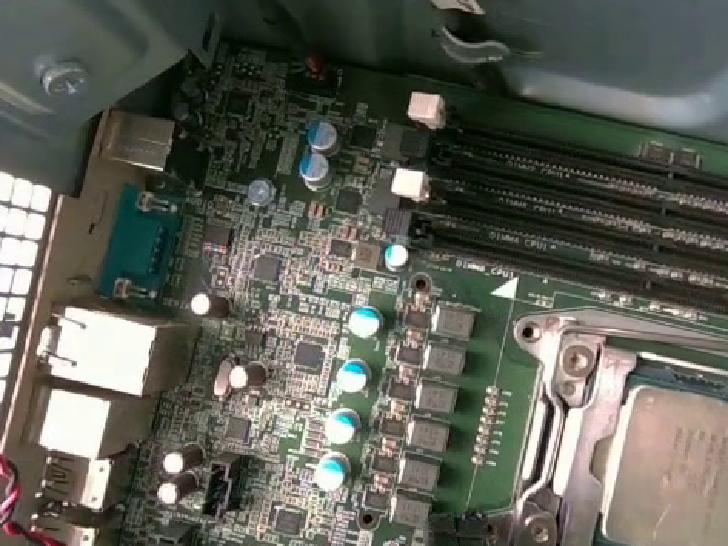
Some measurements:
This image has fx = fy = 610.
the small flat square cpu at (687, 469) distance from viewpoint: 0.15 metres
the green motherboard at (303, 371) camera depth: 0.17 metres
the point at (174, 280) distance from viewpoint: 0.18 metres
est. distance the green motherboard at (303, 371) to the point at (470, 240): 0.06 metres
the point at (621, 366) depth estimate: 0.16 metres
the thin silvery windowed cpu cover at (579, 360) depth estimate: 0.16 metres
